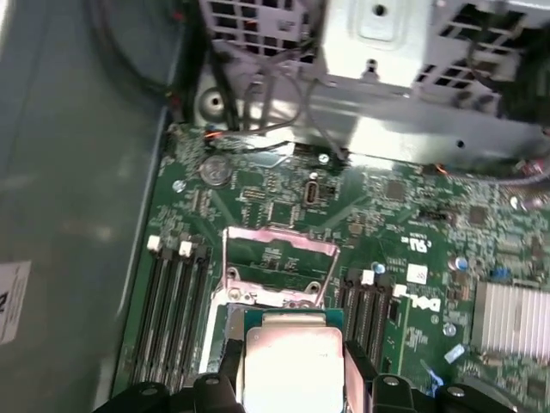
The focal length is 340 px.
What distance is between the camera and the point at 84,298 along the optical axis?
173 millimetres

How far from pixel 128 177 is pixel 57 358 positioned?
0.325ft

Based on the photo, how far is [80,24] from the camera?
13.3 cm

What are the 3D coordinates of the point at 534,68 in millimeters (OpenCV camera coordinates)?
(133, -73, 172)

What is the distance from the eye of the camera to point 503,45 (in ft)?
0.629

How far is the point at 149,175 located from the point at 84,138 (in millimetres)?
79

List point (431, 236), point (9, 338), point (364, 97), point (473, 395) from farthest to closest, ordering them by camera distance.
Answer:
point (364, 97)
point (431, 236)
point (9, 338)
point (473, 395)

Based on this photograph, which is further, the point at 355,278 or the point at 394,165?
the point at 394,165

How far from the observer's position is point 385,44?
15.7 centimetres

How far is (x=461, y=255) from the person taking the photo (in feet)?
0.739

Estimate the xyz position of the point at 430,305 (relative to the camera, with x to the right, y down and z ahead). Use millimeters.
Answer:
(104, 63, 225)

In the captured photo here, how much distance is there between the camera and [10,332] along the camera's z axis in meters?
0.124

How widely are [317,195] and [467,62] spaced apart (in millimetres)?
119

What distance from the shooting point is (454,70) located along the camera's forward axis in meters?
0.227

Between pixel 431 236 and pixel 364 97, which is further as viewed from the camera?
pixel 364 97

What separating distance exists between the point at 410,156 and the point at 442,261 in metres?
0.079

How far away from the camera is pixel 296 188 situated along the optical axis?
0.766 feet

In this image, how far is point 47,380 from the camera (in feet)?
0.505

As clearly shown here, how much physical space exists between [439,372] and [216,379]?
17.9 cm

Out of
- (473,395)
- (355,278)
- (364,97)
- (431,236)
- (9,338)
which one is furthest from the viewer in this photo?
(364,97)

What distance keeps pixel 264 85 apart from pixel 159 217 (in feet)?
0.406

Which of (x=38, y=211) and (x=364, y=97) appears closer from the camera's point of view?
(x=38, y=211)

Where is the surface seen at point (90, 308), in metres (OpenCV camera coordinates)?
(-0.099, 0.052, 0.181)
